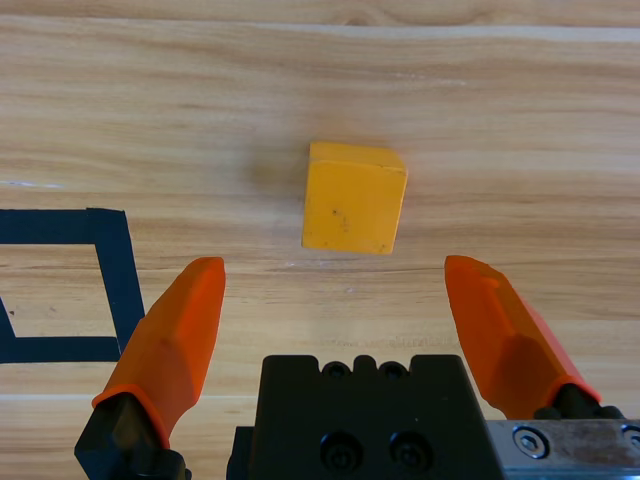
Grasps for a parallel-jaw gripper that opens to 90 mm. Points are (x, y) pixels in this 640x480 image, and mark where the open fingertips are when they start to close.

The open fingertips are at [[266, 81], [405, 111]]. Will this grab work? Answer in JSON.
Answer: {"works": false, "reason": "misses"}

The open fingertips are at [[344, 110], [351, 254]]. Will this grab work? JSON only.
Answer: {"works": true}

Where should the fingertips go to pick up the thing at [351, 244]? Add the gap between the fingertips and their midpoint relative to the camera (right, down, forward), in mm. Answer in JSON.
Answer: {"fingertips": [[282, 181], [410, 195]], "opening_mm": 63, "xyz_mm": [13, -29, 191]}

